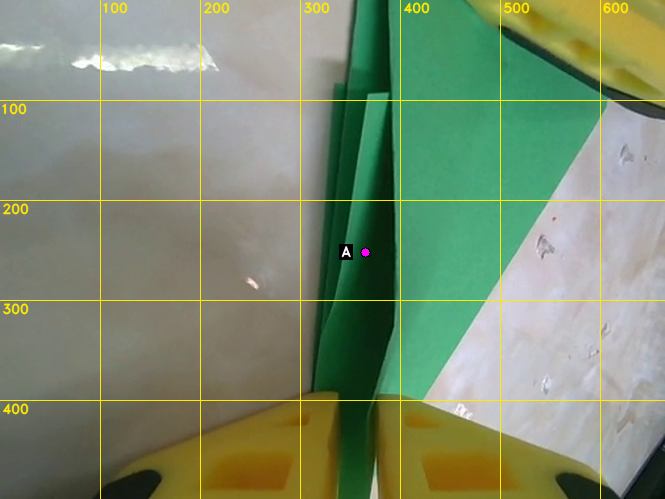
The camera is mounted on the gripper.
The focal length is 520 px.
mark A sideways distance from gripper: 1 millimeter to the right
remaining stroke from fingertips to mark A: 7 millimeters
